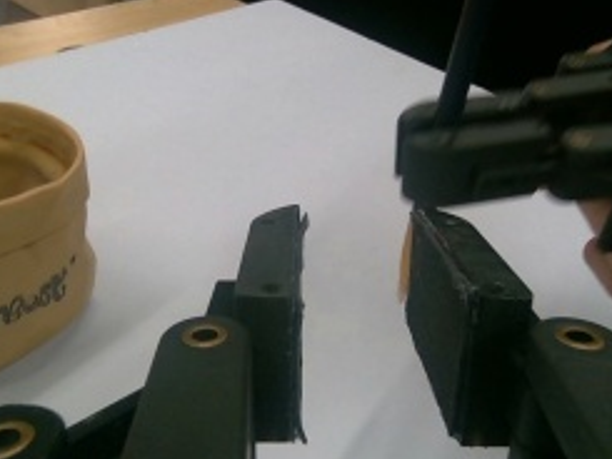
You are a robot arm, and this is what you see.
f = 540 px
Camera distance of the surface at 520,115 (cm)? Roughly 16.7 centimeters.
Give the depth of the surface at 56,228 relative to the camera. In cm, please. 19.0 centimeters from the camera.
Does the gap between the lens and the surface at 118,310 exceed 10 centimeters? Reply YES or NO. YES.
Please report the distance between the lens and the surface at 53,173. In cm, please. About 21.7 centimeters.
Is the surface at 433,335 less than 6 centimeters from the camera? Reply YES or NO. NO.
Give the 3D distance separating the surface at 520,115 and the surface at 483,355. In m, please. Somewhere around 0.111 meters.
